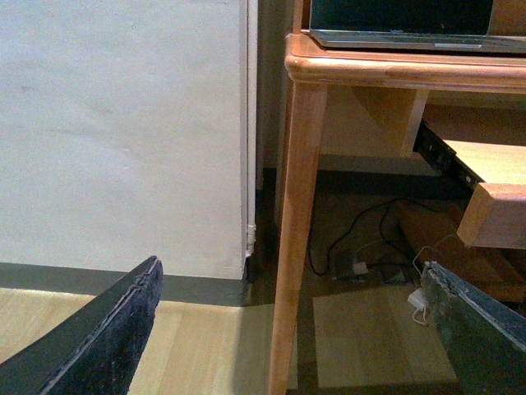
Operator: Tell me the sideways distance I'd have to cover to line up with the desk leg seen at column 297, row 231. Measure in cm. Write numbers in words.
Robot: right four centimetres
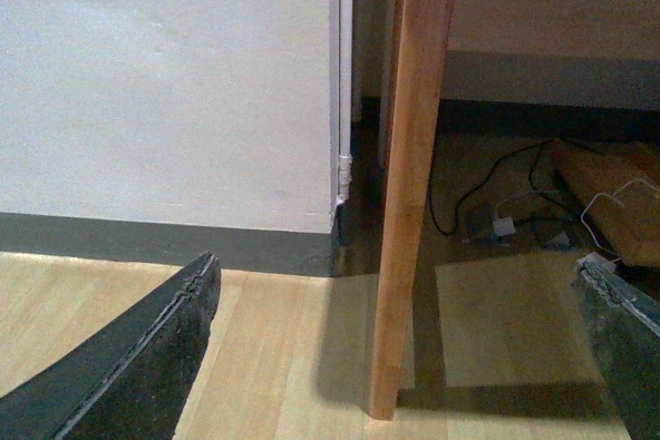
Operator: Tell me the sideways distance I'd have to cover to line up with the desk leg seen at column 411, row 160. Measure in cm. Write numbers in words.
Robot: right four centimetres
